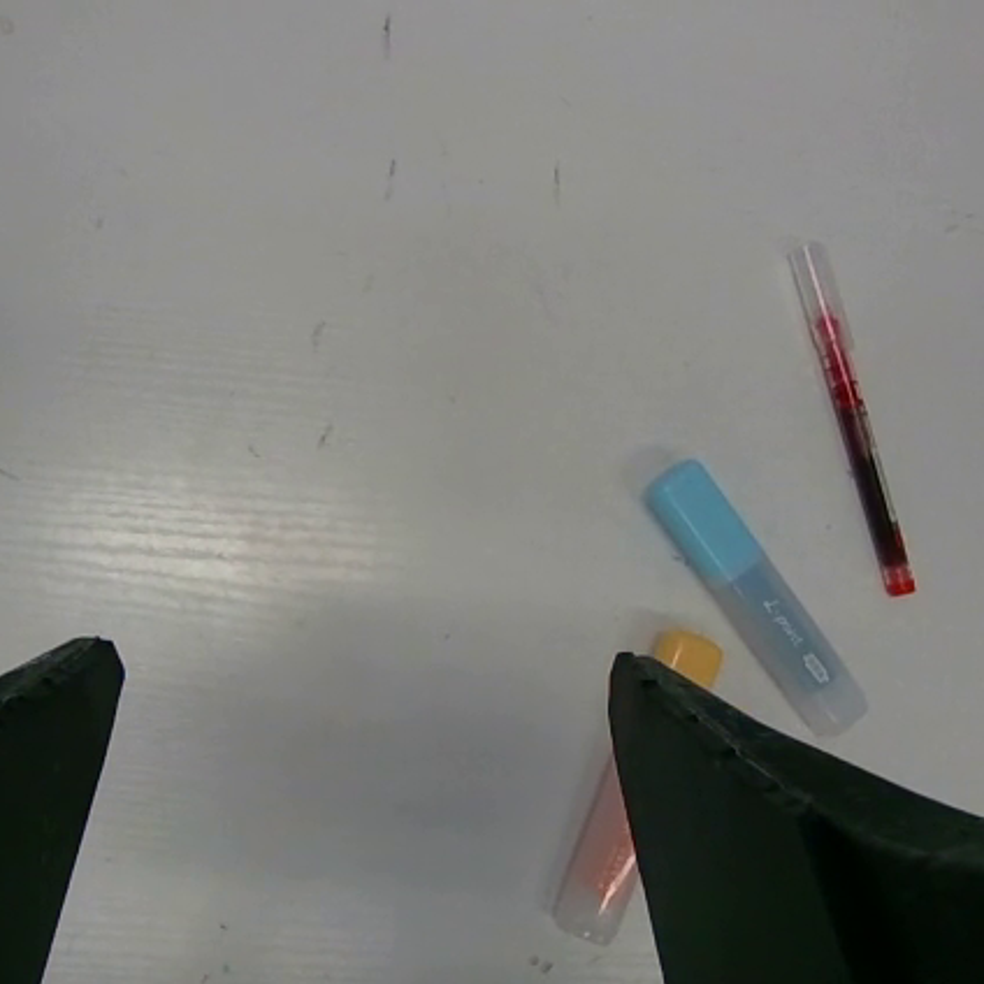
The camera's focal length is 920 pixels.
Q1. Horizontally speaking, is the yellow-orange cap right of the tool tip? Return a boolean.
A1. True

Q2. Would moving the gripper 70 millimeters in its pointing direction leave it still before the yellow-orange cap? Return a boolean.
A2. True

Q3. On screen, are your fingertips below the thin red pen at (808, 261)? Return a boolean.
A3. True.

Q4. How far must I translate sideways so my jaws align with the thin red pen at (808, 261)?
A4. 167 millimeters right.

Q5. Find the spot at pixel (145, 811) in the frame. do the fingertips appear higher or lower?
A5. Higher.

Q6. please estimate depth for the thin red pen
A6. 357 millimeters.

